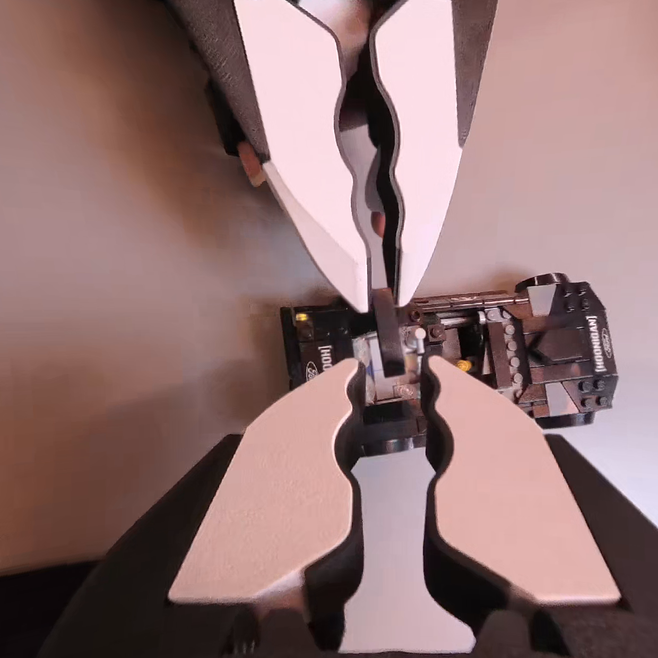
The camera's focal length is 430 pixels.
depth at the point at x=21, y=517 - 8.0in
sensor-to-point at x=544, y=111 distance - 10.2in
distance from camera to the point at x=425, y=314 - 7.9in
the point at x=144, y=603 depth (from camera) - 2.4in
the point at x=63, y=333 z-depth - 8.9in
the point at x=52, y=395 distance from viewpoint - 8.6in
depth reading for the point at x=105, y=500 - 8.1in
